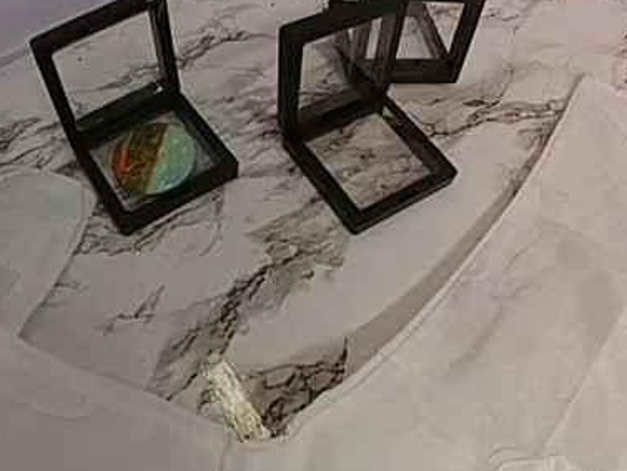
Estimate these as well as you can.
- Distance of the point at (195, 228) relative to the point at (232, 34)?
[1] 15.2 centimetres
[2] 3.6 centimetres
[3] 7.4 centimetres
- [1]
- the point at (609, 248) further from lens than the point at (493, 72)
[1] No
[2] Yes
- [1]
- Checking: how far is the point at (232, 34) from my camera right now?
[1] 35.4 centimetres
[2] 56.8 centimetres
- [1]
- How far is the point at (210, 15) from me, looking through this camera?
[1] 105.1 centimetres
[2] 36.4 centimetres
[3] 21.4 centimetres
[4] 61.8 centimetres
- [2]
